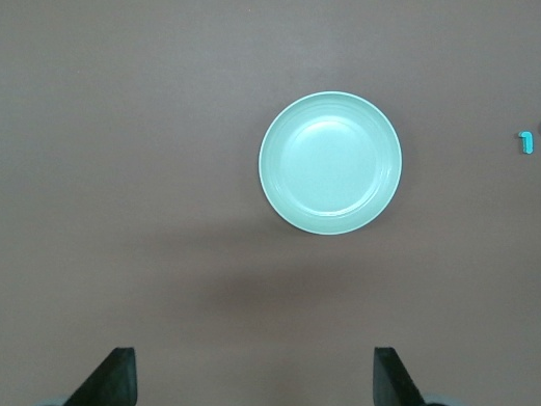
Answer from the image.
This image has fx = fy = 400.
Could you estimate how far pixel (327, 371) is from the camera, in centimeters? 63.2cm
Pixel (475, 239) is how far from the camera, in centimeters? 59.7cm
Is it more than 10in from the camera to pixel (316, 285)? Yes
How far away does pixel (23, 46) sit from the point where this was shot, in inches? 21.7in
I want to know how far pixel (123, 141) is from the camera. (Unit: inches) 22.5in
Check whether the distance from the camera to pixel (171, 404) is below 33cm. No
